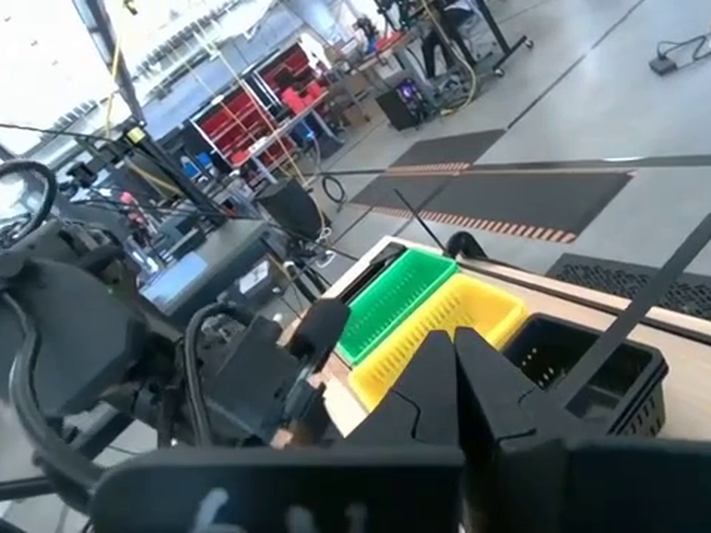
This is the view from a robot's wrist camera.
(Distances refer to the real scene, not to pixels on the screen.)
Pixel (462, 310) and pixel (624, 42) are twelve feet apart.
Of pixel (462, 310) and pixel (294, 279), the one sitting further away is pixel (294, 279).
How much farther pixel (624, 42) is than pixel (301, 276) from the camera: five feet.
